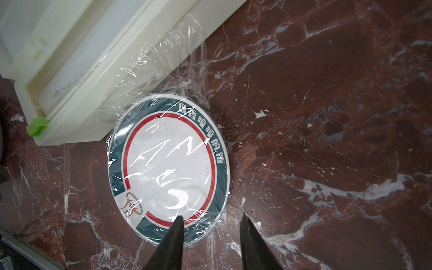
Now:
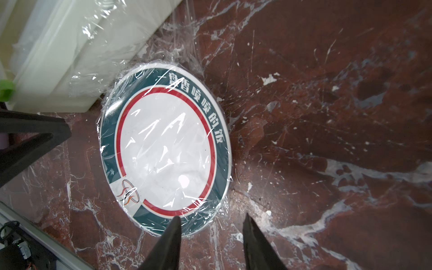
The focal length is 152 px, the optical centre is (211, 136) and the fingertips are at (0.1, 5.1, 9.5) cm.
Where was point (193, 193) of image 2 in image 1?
[194, 205]
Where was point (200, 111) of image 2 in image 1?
[204, 136]
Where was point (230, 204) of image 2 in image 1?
[227, 216]
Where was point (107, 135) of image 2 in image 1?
[115, 151]
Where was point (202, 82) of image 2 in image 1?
[207, 113]
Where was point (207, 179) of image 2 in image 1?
[208, 194]
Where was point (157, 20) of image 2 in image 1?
[175, 64]
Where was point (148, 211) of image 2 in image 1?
[151, 223]
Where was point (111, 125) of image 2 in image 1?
[121, 143]
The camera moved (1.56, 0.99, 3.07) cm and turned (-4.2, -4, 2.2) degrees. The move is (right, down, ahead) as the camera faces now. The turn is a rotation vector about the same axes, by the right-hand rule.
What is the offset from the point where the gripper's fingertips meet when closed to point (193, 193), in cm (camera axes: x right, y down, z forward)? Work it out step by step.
In image 1: (194, 205)
Lens distortion: small
With the camera's turn undone = (194, 205) rotated by (4.2, 4, -2.2) degrees = (207, 192)
Disparity in x = 207 - 193 = 14 px
Pixels from centre = 207 - 211 = -4 px
Depth = (focal length * move right - pixels from centre * move ahead) / disparity = (152 * 1.56 - (-4) * 3.07) / 14 = (237.12 - (-12.28)) / 14 = 249.4 / 14 = 17.8 cm
Right of the camera ≈ -2.1 cm
Down from the camera ≈ 6.2 cm
From the fingertips = (right, down, depth) - fingertips = (-2.1, 6.2, 17.8) - (0.1, 5.1, 9.5) = (-2.2, 1.1, 8.3) cm
Between the fingers? no
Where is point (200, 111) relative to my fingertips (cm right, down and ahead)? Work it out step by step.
In image 1: (204, 136)
Lens distortion: small
With the camera's turn undone = (204, 136) rotated by (4.2, 4, -2.2) degrees = (214, 125)
Disparity in x = 214 - 200 = 14 px
Pixels from centre = 214 - 211 = 3 px
Depth = (focal length * move right - pixels from centre * move ahead) / disparity = (152 * 1.56 - 3 * 3.07) / 14 = (237.12 - 9.21) / 14 = 227.91 / 14 = 16.3 cm
Right of the camera ≈ -1.1 cm
Down from the camera ≈ -2.5 cm
From the fingertips = (right, down, depth) - fingertips = (-1.1, -2.5, 16.3) - (0.1, 5.1, 9.5) = (-1.2, -7.6, 6.8) cm
Between the fingers? no
